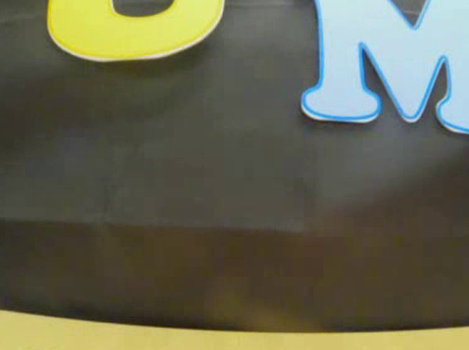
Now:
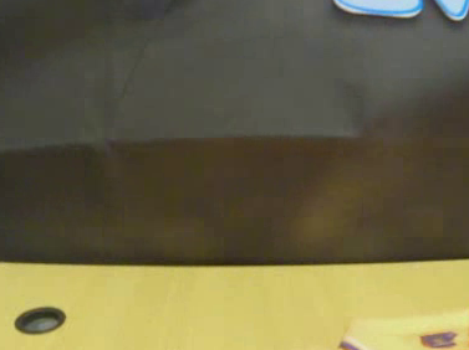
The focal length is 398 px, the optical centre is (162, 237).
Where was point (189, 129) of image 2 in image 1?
[170, 216]
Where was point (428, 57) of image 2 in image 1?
[380, 158]
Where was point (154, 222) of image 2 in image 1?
[136, 289]
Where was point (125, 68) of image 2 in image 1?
[122, 161]
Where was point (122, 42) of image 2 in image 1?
[122, 137]
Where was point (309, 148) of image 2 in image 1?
[267, 236]
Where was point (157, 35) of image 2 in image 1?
[151, 134]
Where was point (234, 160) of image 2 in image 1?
[204, 243]
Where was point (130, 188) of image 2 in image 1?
[118, 259]
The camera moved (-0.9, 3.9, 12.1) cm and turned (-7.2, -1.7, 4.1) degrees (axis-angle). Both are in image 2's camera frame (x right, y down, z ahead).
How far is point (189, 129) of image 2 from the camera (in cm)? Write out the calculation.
Match in image 1: (170, 216)
Lens distortion: too large to triangulate
Estimated depth ~ 48.4 cm
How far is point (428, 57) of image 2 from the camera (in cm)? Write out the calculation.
Match in image 1: (380, 158)
Lens distortion: too large to triangulate
Estimated depth ~ 40.4 cm
